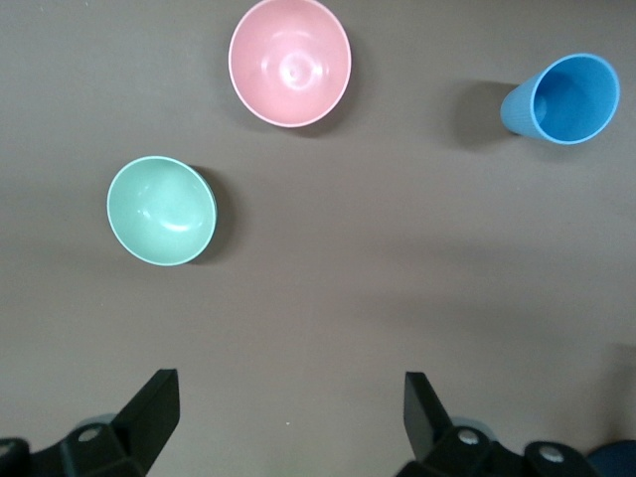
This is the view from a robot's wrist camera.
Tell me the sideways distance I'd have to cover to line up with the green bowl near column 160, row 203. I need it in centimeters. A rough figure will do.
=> left 20 centimeters
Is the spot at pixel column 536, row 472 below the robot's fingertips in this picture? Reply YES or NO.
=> YES
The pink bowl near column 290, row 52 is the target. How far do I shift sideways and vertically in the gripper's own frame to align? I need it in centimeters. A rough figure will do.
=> left 2 centimeters, up 25 centimeters
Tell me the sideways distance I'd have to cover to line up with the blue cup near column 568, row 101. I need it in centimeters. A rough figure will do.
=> right 29 centimeters
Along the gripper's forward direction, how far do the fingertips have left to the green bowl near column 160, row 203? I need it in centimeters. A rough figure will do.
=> 36 centimeters
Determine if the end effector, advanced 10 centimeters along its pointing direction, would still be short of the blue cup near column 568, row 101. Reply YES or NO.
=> YES
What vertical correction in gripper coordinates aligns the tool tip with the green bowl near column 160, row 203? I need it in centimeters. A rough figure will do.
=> up 7 centimeters
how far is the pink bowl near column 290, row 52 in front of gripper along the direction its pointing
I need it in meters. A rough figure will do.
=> 0.32 meters
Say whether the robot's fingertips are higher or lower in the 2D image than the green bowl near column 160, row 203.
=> lower
